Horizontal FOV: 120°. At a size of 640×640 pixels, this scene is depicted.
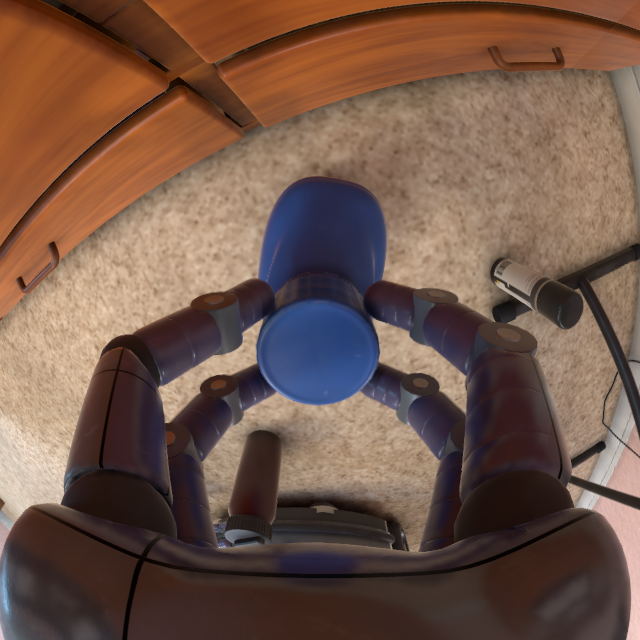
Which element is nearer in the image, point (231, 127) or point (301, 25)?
point (301, 25)

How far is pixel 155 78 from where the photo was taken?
0.362 feet

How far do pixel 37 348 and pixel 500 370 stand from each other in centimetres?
77.6

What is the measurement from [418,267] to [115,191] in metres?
0.392

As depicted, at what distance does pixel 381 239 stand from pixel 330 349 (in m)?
0.096

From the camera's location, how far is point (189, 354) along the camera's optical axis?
9.6 cm

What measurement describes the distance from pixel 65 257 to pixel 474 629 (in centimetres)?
60.5

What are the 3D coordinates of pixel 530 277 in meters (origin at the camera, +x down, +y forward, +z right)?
(-0.053, 0.317, 0.264)

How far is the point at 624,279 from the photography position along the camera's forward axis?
16.03 inches

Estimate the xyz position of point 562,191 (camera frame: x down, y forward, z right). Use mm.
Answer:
(-207, 352, 391)

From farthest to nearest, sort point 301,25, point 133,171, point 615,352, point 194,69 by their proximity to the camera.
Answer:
point 615,352, point 133,171, point 194,69, point 301,25

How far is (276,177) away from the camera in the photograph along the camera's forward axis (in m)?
0.360

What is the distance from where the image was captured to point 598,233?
1.230ft

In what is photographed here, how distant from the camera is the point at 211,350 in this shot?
0.106 meters

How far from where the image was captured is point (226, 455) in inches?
22.06

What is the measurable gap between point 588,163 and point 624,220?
158mm

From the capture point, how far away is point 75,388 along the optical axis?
1.650 feet

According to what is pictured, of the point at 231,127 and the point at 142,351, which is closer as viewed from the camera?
the point at 142,351

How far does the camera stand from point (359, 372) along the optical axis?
0.139m

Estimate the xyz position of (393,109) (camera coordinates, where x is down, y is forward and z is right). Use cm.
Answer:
(-27.2, 32.2, 9.5)

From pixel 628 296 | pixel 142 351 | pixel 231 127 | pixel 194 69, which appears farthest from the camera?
pixel 628 296

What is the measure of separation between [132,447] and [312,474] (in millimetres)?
613

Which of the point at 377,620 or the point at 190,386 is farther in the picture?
the point at 190,386
